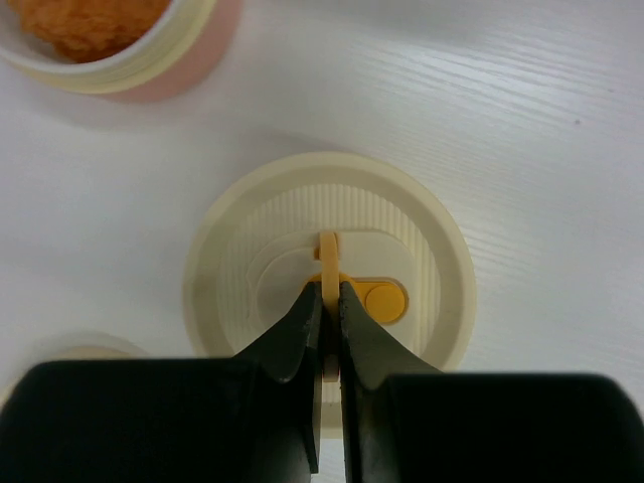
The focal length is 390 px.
Can you estimate how far the surface at (127, 297) is from the cream lid seen at (423, 252)?
[1] 161 mm [2] 344 mm
=> 1
Can you estimate how far the surface at (57, 261) is from the surface at (461, 166)?
[1] 21 mm [2] 218 mm [3] 46 mm [4] 101 mm
=> 2
Can you estimate how far the surface at (324, 237) is from the surface at (404, 283)?
[1] 34 mm [2] 13 mm [3] 21 mm
=> 1
Can you estimate how far the surface at (108, 370) is from the surface at (221, 296)?
[1] 235 mm [2] 825 mm [3] 126 mm [4] 441 mm
=> 3
what is distance of the cream lid seen at (423, 252) to the camera
[1] 83 mm [2] 46 mm [3] 149 mm
=> 3
Camera-to-surface at (221, 296) range?
[1] 157 mm [2] 329 mm [3] 228 mm
=> 1
What's the distance to the surface at (324, 237) from the camera position?
[1] 279 mm [2] 143 mm
=> 2
Can you tell if the surface at (461, 166) is closer to the camera than the surface at (404, 283)?
[1] No [2] Yes
=> 1
